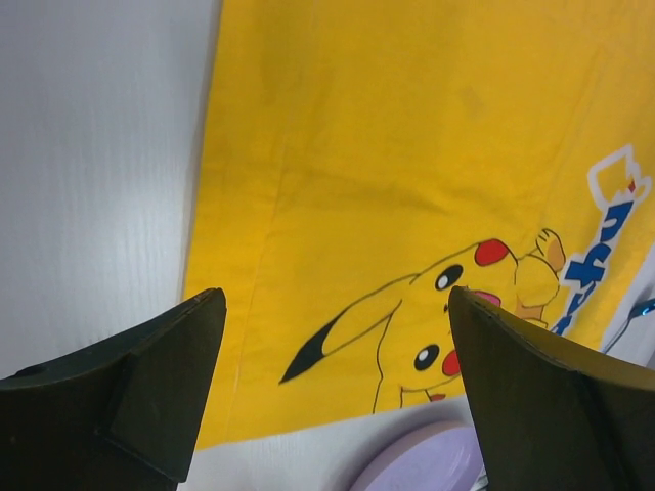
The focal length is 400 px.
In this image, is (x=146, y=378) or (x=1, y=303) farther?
(x=1, y=303)

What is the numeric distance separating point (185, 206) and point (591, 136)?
0.335 meters

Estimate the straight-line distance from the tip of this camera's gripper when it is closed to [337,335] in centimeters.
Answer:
15.8

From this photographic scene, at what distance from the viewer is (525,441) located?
0.088m

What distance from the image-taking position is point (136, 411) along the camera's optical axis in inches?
3.36

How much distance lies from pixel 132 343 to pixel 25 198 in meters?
0.129

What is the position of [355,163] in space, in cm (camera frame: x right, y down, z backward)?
(1.4, -5.1, -24.3)

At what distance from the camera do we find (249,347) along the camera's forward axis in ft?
0.876

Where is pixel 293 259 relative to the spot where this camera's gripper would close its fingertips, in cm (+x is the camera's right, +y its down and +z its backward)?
(-2.6, -1.1, -10.3)

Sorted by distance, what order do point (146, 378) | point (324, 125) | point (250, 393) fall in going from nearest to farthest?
point (146, 378), point (324, 125), point (250, 393)

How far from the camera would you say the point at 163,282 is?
220 mm

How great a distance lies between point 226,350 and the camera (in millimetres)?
259

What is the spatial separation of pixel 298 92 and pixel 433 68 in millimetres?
89

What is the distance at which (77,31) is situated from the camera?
0.158m

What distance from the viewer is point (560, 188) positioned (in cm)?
35.2

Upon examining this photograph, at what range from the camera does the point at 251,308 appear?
254 mm

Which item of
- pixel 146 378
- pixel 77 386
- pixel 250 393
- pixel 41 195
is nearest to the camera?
pixel 77 386

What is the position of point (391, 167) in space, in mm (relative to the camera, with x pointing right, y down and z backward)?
(38, -51, -257)

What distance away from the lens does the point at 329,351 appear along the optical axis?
304 millimetres

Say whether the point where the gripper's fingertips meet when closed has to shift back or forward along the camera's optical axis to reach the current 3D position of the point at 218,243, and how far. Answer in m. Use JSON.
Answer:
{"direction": "forward", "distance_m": 0.076}

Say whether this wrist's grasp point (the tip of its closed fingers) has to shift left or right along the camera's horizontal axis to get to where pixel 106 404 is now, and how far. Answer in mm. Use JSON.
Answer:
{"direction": "left", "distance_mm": 43}

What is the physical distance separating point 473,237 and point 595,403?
10.71 inches

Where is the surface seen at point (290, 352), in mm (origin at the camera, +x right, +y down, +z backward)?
(-30, 76, -286)

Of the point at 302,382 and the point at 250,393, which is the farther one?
the point at 302,382

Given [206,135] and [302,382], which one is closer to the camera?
[206,135]

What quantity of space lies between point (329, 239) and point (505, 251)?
0.597 ft

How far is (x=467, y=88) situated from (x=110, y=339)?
0.815 feet
